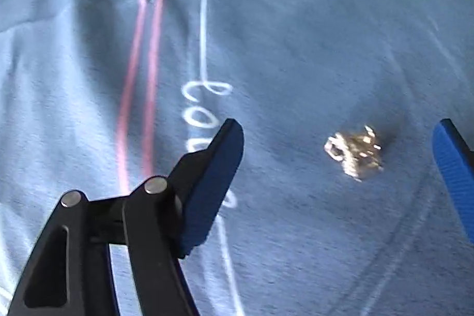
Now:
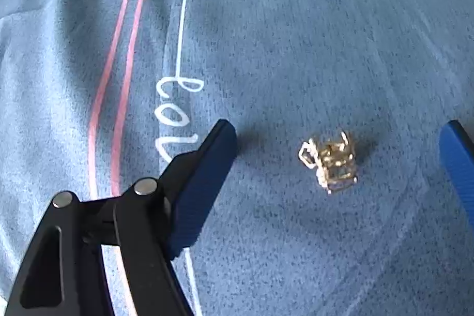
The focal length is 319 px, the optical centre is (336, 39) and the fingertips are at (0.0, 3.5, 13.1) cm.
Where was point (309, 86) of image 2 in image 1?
[331, 85]
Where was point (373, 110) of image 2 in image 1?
[391, 105]
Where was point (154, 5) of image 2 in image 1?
[173, 13]
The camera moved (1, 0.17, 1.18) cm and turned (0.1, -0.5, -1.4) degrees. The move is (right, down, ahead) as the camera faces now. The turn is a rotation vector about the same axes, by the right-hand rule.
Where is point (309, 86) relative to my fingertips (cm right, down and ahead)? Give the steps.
In image 1: (331, 85)
Lens distortion: small
Corrected for the turn = (331, 85) rotated by (-0.1, 0.5, 1.4) degrees = (333, 85)
Parallax in x = 333 - 309 = 24 px
Pixels from centre = 333 - 336 = -3 px
Depth = (focal length × move right - pixels from centre × move ahead) / parallax = (319 × 1 - (-3) × 1.18) / 24 = (319 - (-3.54)) / 24 = 322.54 / 24 = 13.4 cm
Right of the camera = (x - centre x) × depth / focal length = (309 - 336) × 13.4 / 319 = -1.1 cm
Down from the camera = (y - centre y) × depth / focal length = (86 - 39) × 13.4 / 319 = 2.0 cm
Offset = (right, down, depth) - fingertips = (-1.1, 2.0, 13.4) - (0.0, 3.5, 13.1) = (-1.1, -1.5, 0.3) cm
Between the fingers? maybe
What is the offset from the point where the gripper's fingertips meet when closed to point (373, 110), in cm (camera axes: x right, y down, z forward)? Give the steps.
In image 1: (391, 105)
Lens distortion: small
Corrected for the turn = (391, 105) rotated by (-0.1, 0.5, 1.4) degrees = (392, 107)
Parallax in x = 392 - 373 = 19 px
Pixels from centre = 392 - 336 = 56 px
Depth = (focal length × move right - pixels from centre × move ahead) / parallax = (319 × 1 - 56 × 1.18) / 19 = (319 - 66.08) / 19 = 252.92 / 19 = 13.3 cm
Right of the camera = (x - centre x) × depth / focal length = (373 - 336) × 13.3 / 319 = 1.5 cm
Down from the camera = (y - centre y) × depth / focal length = (110 - 39) × 13.3 / 319 = 3.0 cm
Offset = (right, down, depth) - fingertips = (1.5, 3.0, 13.3) - (0.0, 3.5, 13.1) = (1.5, -0.5, 0.2) cm
Between the fingers? yes
